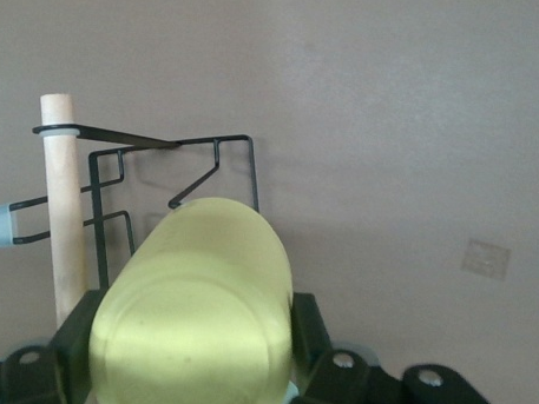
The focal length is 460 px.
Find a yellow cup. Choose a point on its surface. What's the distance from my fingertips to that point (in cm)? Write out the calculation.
Where the fingertips would meet: at (202, 313), depth: about 16.4 cm
Yellow cup: at (190, 324), depth: about 12.3 cm
Forward = object depth - fingertip depth = 12.3 - 16.4 = -4.1 cm
Right of the fingertips: about -0.1 cm
Down from the fingertips: about -1.2 cm
Straight-line distance = sqrt(forward^2 + right^2 + down^2) = sqrt((-4.1)^2 + (-0.1)^2 + (-1.2)^2) = 4.3 cm
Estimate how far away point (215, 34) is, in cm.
35.9
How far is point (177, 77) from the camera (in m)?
0.363
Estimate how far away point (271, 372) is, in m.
0.122
